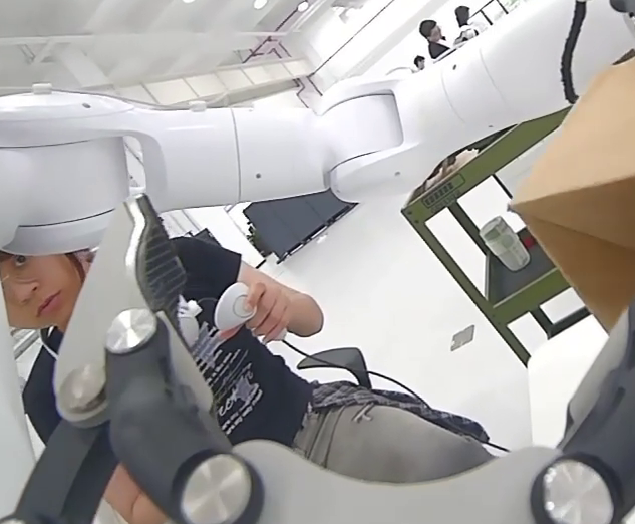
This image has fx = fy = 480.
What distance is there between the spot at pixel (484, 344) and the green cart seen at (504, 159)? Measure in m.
~1.348 metres.
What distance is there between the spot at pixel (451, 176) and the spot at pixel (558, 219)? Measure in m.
~0.897 metres.
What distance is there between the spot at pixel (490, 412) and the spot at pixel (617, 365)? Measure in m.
~1.811 metres.
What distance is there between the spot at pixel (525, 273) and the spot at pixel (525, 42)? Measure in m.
~1.021 metres.
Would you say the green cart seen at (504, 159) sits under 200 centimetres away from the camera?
Yep.
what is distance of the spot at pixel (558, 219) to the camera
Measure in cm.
~11.5 centimetres.
